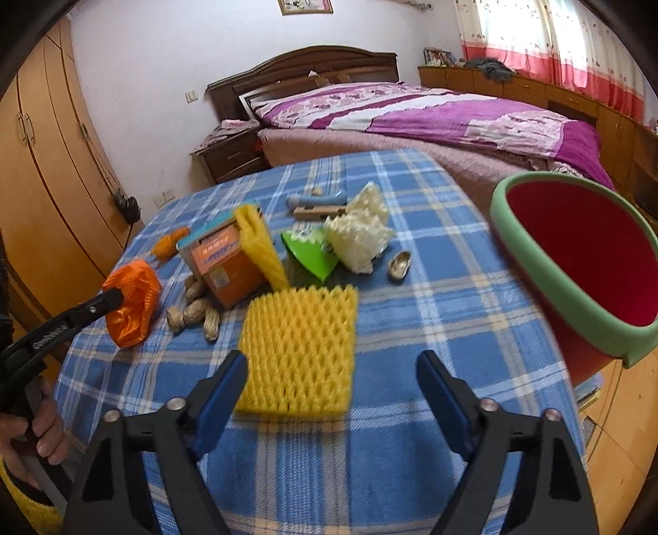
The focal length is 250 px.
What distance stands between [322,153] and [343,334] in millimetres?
1139

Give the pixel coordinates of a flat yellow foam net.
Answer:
(300, 342)

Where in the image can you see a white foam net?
(362,238)

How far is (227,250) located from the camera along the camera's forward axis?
18.4cm

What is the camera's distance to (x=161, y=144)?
1.370 m

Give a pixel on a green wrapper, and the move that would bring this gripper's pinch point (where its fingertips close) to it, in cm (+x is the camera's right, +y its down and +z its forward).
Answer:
(313, 259), offset (-1.4, -5.7, 5.8)

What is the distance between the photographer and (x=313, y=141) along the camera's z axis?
3.529 feet

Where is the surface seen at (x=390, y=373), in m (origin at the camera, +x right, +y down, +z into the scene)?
(0.035, 0.051, 0.139)

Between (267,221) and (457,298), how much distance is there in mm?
229

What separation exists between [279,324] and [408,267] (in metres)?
0.109

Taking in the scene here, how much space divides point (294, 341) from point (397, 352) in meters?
0.063

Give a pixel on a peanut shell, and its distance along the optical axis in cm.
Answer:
[399,265], 18.8 cm

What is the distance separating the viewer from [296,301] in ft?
0.501

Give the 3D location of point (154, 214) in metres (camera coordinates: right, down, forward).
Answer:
(-1.409, -0.578, 1.617)

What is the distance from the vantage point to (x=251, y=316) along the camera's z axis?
0.159 m

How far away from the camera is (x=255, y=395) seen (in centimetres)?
12.2

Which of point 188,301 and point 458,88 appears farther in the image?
point 458,88

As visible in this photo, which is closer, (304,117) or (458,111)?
(458,111)

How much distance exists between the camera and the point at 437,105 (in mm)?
1056

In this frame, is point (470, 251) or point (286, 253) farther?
point (286, 253)

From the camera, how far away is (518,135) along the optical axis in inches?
17.89
